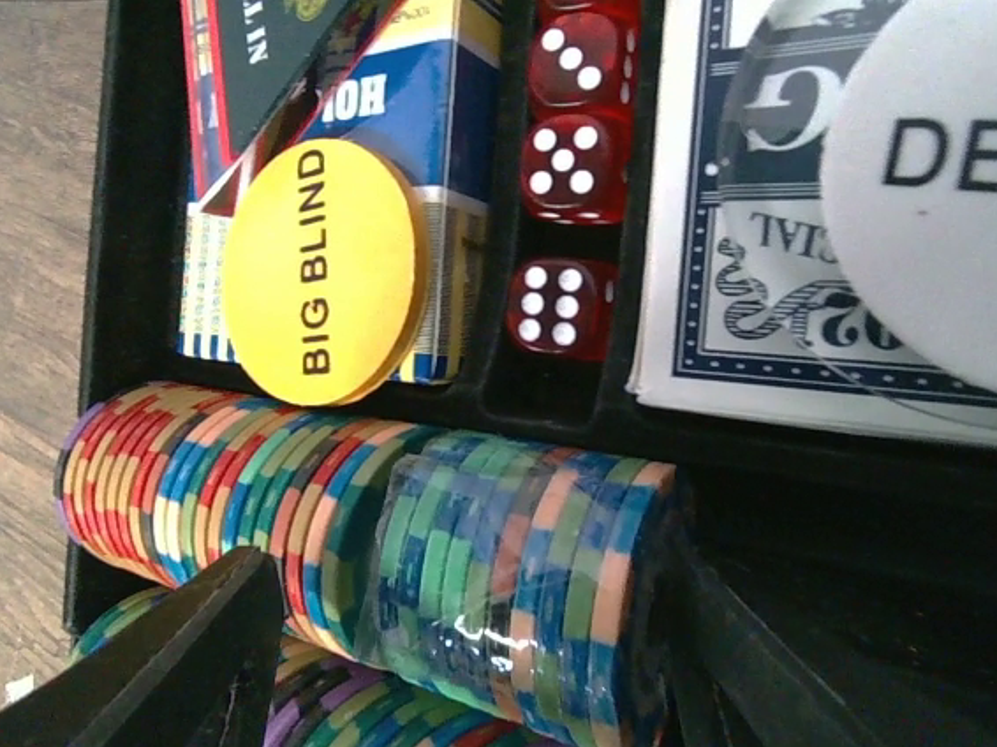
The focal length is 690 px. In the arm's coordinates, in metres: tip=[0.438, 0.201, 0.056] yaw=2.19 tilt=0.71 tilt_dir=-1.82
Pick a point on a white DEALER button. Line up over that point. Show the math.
White DEALER button: at (925, 161)
Spot straight below the gripper: (473, 586)
Error right in the picture ≈ 0.054 m
Error up in the picture ≈ 0.050 m
Picture right, in the arm's axes = (cos(yaw), sin(yaw)) = (cos(2.19), sin(2.19)) = (-0.580, 0.814)
Picture up, in the arm's axes = (-sin(yaw), cos(yaw)) = (-0.814, -0.580)
Move = error right * picture right + error up * picture up = 0.054 * (-0.580, 0.814) + 0.050 * (-0.814, -0.580) = (-0.072, 0.015) m
Goal = tip + move = (0.438, 0.201) + (-0.072, 0.015) = (0.366, 0.216) m
Distance to move = sqrt((-0.072)^2 + 0.015^2) = 0.074 m
Lined up before moving (within 0.02 m)? 0.074 >= 0.02, so no
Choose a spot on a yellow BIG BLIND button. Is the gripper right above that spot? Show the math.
Yellow BIG BLIND button: at (326, 258)
Spot straight below the gripper: (473, 586)
Error right in the picture ≈ -0.031 m
Error up in the picture ≈ 0.049 m
Picture right, in the arm's axes = (cos(yaw), sin(yaw)) = (cos(2.19), sin(2.19)) = (-0.580, 0.814)
Picture up, in the arm's axes = (-sin(yaw), cos(yaw)) = (-0.814, -0.580)
Move = error right * picture right + error up * picture up = -0.031 * (-0.580, 0.814) + 0.049 * (-0.814, -0.580) = (-0.022, -0.054) m
Goal = tip + move = (0.438, 0.201) + (-0.022, -0.054) = (0.416, 0.147) m
Distance to move = sqrt((-0.022)^2 + (-0.054)^2) = 0.058 m
Lined up (within 0.02 m)? 0.058 >= 0.02, so no
